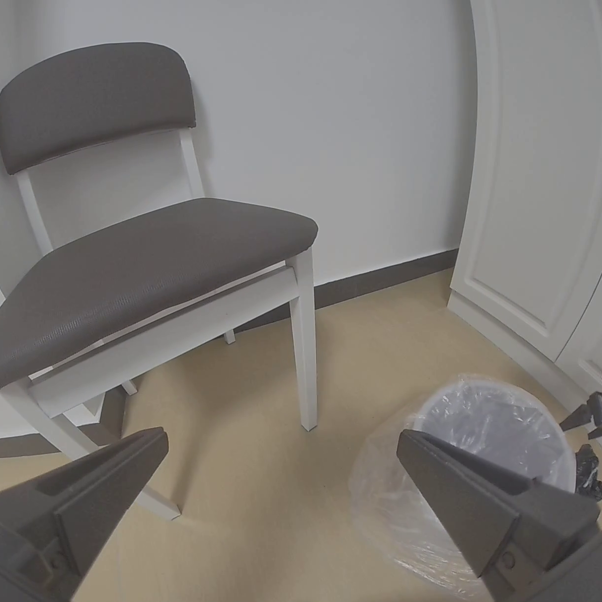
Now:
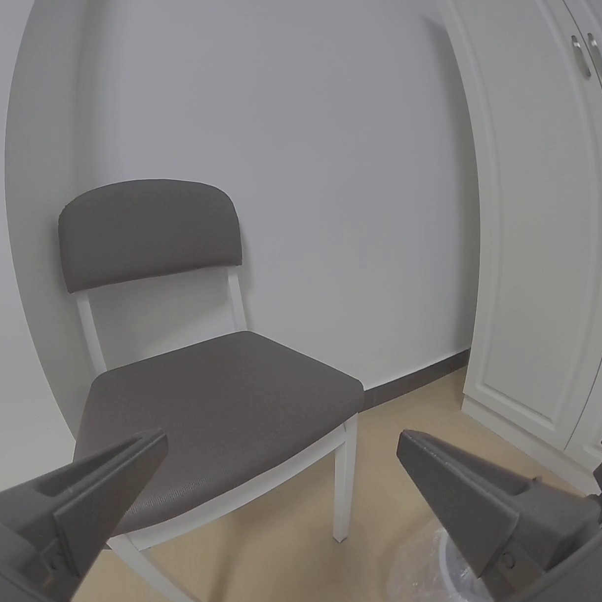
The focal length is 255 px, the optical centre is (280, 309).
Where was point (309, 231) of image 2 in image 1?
[278, 93]
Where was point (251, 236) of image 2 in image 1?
[209, 97]
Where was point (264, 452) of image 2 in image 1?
[175, 280]
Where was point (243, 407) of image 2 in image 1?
[169, 246]
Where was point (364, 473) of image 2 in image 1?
[338, 361]
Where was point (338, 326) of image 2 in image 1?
[313, 202]
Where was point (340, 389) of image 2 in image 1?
[292, 228]
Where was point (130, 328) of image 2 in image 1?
[82, 211]
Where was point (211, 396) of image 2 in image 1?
[141, 244]
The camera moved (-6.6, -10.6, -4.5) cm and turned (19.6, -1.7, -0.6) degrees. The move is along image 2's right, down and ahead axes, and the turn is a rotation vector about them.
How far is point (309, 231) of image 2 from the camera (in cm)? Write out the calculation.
Match in image 1: (278, 93)
Lens distortion: too large to triangulate
Estimated depth ≈ 68.6 cm
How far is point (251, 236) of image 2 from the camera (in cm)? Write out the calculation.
Match in image 1: (209, 97)
Lens distortion: too large to triangulate
Estimated depth ≈ 64.1 cm
